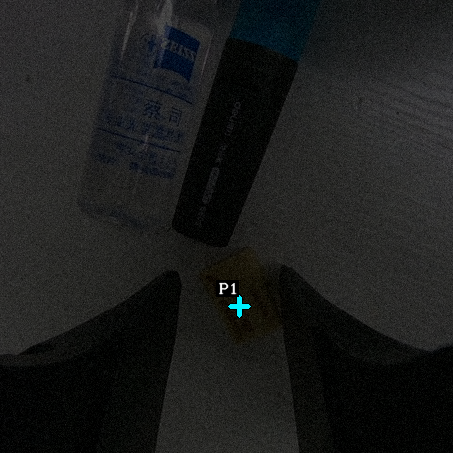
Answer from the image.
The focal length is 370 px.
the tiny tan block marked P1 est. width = 22 millimetres.
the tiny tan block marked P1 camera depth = 143 millimetres.
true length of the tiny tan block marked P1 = 32 millimetres.
